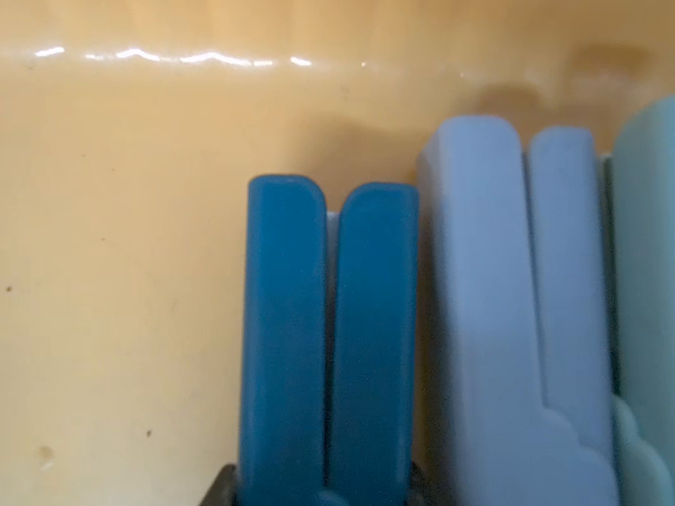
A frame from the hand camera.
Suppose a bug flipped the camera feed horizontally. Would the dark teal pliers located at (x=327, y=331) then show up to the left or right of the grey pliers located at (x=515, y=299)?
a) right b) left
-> a) right
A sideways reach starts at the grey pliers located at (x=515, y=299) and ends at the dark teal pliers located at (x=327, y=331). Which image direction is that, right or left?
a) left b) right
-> a) left
